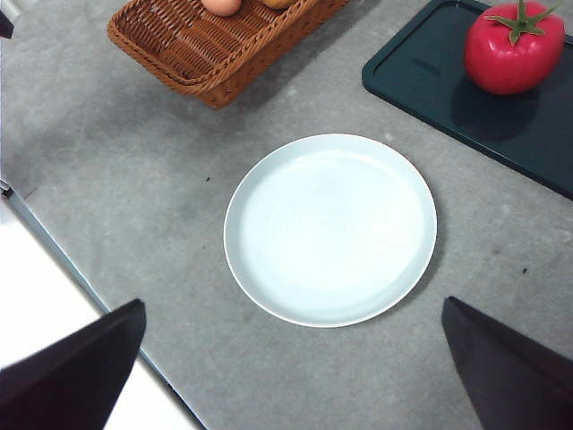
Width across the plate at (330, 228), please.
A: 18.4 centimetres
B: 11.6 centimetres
A: 18.4 centimetres
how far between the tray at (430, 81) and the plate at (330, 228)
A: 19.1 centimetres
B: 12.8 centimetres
A: 19.1 centimetres
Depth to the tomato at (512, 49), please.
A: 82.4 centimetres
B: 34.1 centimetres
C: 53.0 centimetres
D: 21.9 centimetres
B: 34.1 centimetres
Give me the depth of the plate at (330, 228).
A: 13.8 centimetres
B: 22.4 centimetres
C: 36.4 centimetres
C: 36.4 centimetres
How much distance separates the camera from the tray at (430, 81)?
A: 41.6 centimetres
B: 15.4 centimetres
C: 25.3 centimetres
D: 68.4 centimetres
A: 41.6 centimetres
